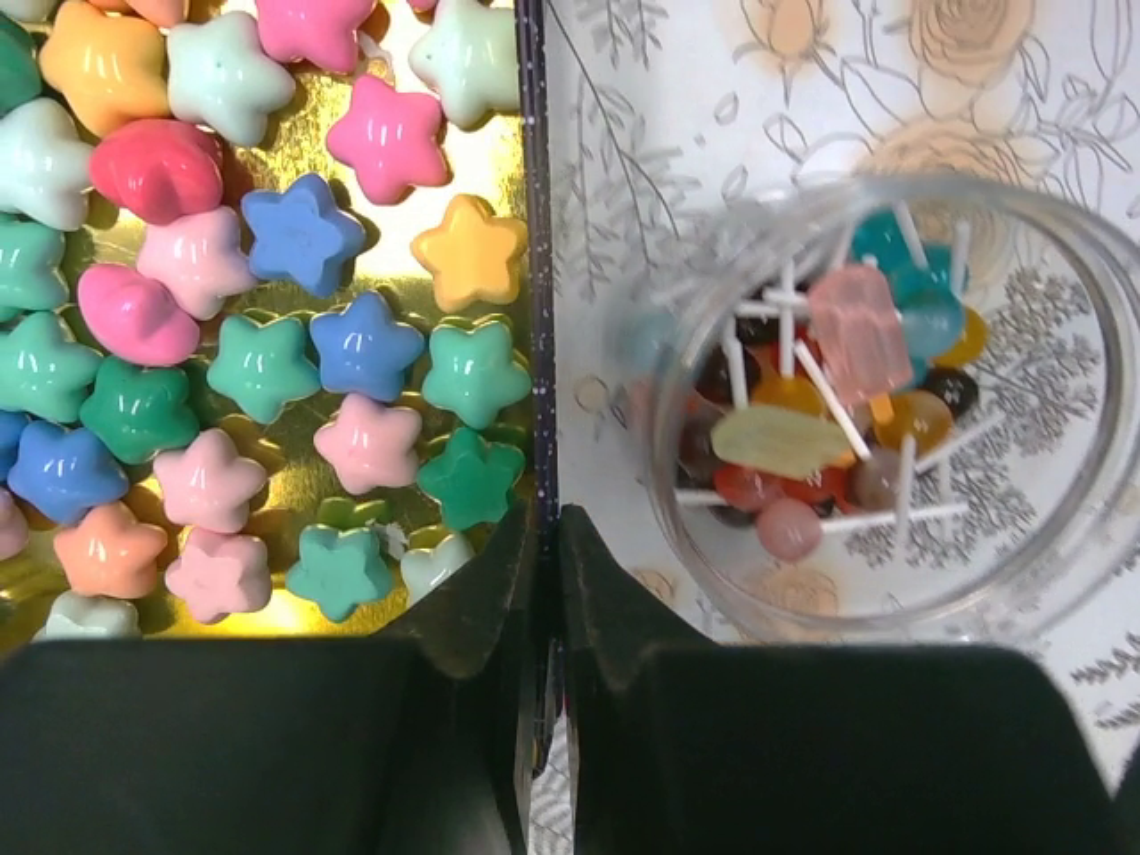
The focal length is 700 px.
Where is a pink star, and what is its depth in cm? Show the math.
Pixel: (385, 134)
Edges: (379, 79), (391, 201)
Size in the image = sqrt((391 - 379)**2 + (201 - 79)**2) = 123 px
Real size ~ 2.2 cm
Depth = focal length * real size / size in the image = 700 * 2.2 / 123 = 12.5 cm
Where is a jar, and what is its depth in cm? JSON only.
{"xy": [994, 570], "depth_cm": 18.6}
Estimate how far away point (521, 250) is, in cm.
14.2
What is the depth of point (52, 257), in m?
0.143
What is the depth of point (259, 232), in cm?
13.7
